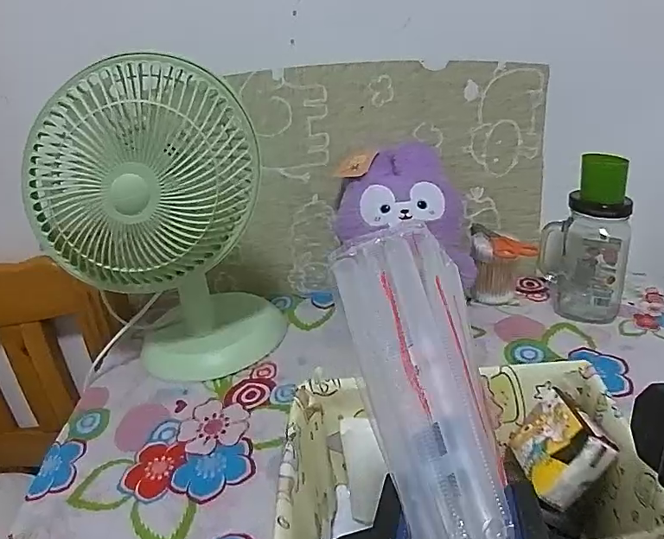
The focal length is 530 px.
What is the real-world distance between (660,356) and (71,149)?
59.9 cm

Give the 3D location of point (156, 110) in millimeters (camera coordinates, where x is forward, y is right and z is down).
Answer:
(405, -146, -130)

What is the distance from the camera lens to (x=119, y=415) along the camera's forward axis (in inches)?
19.52

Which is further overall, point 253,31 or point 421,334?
point 253,31

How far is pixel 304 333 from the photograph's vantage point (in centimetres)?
60.0

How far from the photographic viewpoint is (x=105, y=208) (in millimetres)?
418

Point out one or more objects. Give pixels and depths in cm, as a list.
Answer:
- small yellow carton (561, 447): 27.1 cm

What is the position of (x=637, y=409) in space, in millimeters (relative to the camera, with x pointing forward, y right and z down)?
(104, 69, 31)

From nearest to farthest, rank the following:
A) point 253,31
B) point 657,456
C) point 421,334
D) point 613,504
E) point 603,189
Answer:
point 657,456 < point 421,334 < point 613,504 < point 603,189 < point 253,31

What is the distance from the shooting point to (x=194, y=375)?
0.539 m

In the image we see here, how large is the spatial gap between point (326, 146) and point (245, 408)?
0.323 meters

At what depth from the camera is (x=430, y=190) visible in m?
0.579

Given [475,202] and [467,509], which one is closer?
[467,509]

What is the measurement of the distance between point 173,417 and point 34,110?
0.451 metres

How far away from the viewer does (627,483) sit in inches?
9.44

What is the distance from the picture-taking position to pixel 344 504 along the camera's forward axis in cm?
34.7

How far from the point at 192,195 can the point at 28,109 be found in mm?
380

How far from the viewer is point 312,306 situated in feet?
2.179
